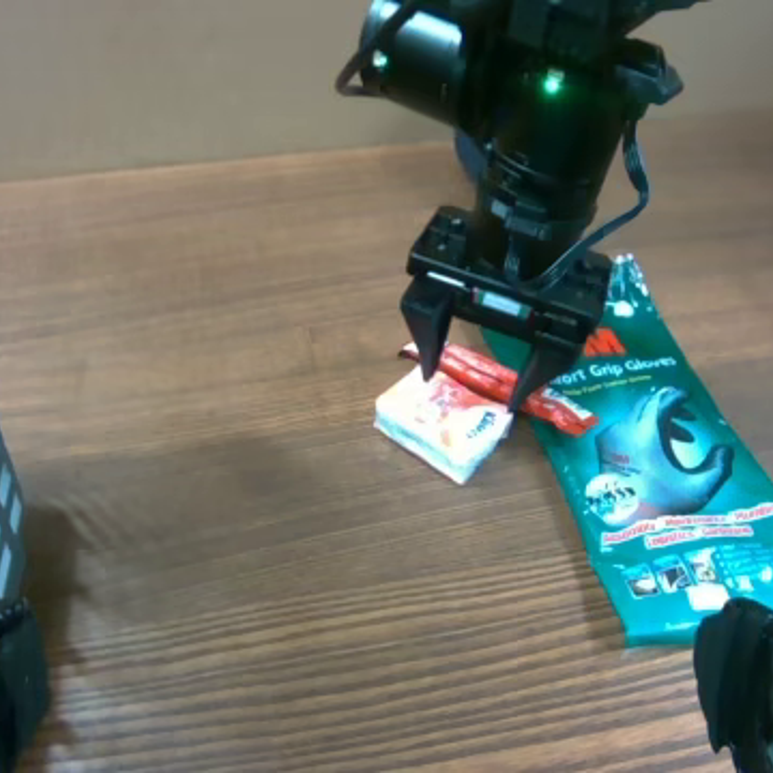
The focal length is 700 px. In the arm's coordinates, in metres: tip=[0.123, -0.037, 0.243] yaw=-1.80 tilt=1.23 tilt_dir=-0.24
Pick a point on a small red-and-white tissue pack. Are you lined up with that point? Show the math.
Small red-and-white tissue pack: pixel (443, 421)
Going straight down, the gripper lands: below the image
Error right in the image ≈ 0.043 m
Error up in the image ≈ 0.247 m
Image right, in the arm's axes = (cos(yaw), sin(yaw)) = (cos(-1.80), sin(-1.80)) = (-0.227, -0.974)
Image up, in the arm's axes = (-sin(yaw), cos(yaw)) = (0.974, -0.227)
Move = error right * image right + error up * image up = 0.043 * (-0.227, -0.974) + 0.247 * (0.974, -0.227) = (0.231, -0.098) m
New position = tip + move = (0.123, -0.037) + (0.231, -0.098) = (0.354, -0.135) m
Distance to move = sqrt(0.231^2 + (-0.098)^2) = 0.251 m
Lined up (within 0.02 m)? 0.251 >= 0.02, so no
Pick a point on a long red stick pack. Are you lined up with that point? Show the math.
Long red stick pack: pixel (479, 374)
Going straight down, the gripper lands: below the image
Error right in the image ≈ 0.071 m
Error up in the image ≈ 0.296 m
Image right, in the arm's axes = (cos(yaw), sin(yaw)) = (cos(-1.80), sin(-1.80)) = (-0.227, -0.974)
Image up, in the arm's axes = (-sin(yaw), cos(yaw)) = (0.974, -0.227)
Move = error right * image right + error up * image up = 0.071 * (-0.227, -0.974) + 0.296 * (0.974, -0.227) = (0.272, -0.136) m
New position = tip + move = (0.123, -0.037) + (0.272, -0.136) = (0.395, -0.173) m
Distance to move = sqrt(0.272^2 + (-0.136)^2) = 0.304 m
Lined up (within 0.02 m)? 0.304 >= 0.02, so no
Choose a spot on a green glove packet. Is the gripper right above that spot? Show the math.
Green glove packet: pixel (671, 473)
Going straight down, the gripper lands: below the image
Error right in the image ≈ 0.180 m
Error up in the image ≈ 0.217 m
Image right, in the arm's axes = (cos(yaw), sin(yaw)) = (cos(-1.80), sin(-1.80)) = (-0.227, -0.974)
Image up, in the arm's axes = (-sin(yaw), cos(yaw)) = (0.974, -0.227)
Move = error right * image right + error up * image up = 0.180 * (-0.227, -0.974) + 0.217 * (0.974, -0.227) = (0.170, -0.225) m
New position = tip + move = (0.123, -0.037) + (0.170, -0.225) = (0.293, -0.262) m
Distance to move = sqrt(0.170^2 + (-0.225)^2) = 0.282 m
Lined up (within 0.02 m)? 0.282 >= 0.02, so no
